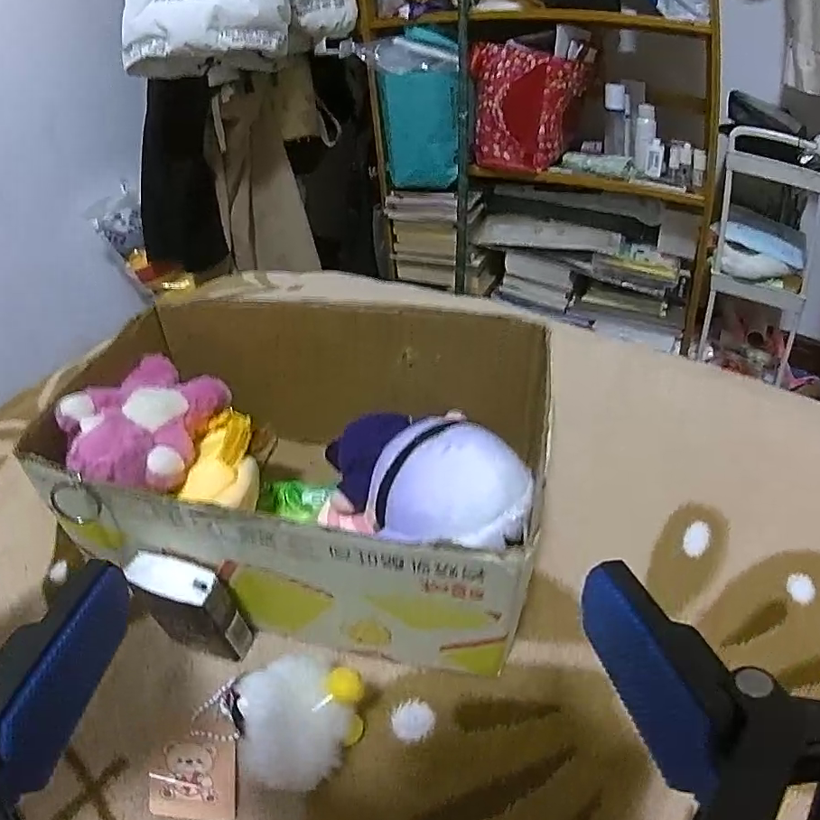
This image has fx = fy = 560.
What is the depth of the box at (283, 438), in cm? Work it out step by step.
Physical size ≈ 18.2 cm
Edge pixels: (260, 629), (301, 299)
Size in the image = sqrt((301 - 260)^2 + (629 - 299)^2) = 333 px
Depth = focal length * physical size / size in the image = 560 * 18.2 / 333 = 30.6 cm
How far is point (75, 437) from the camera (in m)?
0.263
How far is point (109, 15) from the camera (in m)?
1.014
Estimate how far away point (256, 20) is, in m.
0.759
